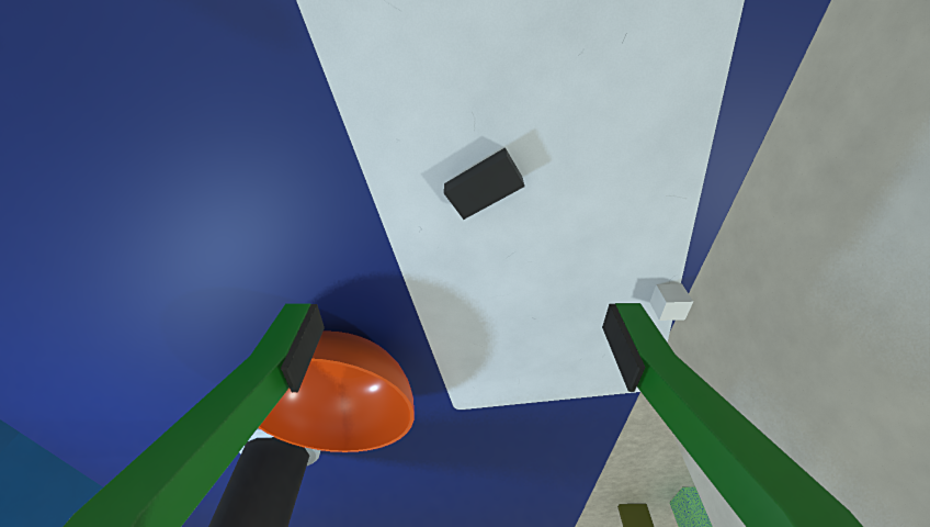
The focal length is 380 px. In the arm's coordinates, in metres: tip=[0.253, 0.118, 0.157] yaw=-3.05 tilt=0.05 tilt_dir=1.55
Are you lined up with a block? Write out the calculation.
Block: pixel (484, 183)
Where the gripper would land: (464, 181)
Offset right in the picture ~ 0.012 m
Offset up in the picture ~ -0.002 m
Picture right, in the arm's axes = (cos(yaw), sin(yaw)) = (cos(-3.05), sin(-3.05)) = (-0.996, -0.091)
Picture up, in the arm's axes = (-sin(yaw), cos(yaw)) = (0.091, -0.996)
Move = offset right * picture right + offset up * picture up = 0.012 * (-0.996, -0.091) + (-0.002) * (0.091, -0.996) = (-0.012, 0.001) m
Goal = tip + move = (0.253, 0.118) + (-0.012, 0.001) = (0.241, 0.119) m
Distance to move = sqrt((-0.012)**2 + 0.001**2) = 0.012 m
Lined up (within 0.02 m)? 0.012 < 0.02, so yes
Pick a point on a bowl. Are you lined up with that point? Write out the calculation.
Bowl: pixel (346, 399)
Where the gripper would land: (464, 181)
Offset right in the picture ~ -0.116 m
Offset up in the picture ~ -0.230 m
Picture right, in the arm's axes = (cos(yaw), sin(yaw)) = (cos(-3.05), sin(-3.05)) = (-0.996, -0.091)
Picture up, in the arm's axes = (-sin(yaw), cos(yaw)) = (0.091, -0.996)
Move = offset right * picture right + offset up * picture up = -0.116 * (-0.996, -0.091) + (-0.230) * (0.091, -0.996) = (0.095, 0.240) m
Goal = tip + move = (0.253, 0.118) + (0.095, 0.240) = (0.348, 0.358) m
Distance to move = sqrt(0.095**2 + 0.240**2) = 0.258 m
Lined up (within 0.02 m)? 0.258 >= 0.02, so no
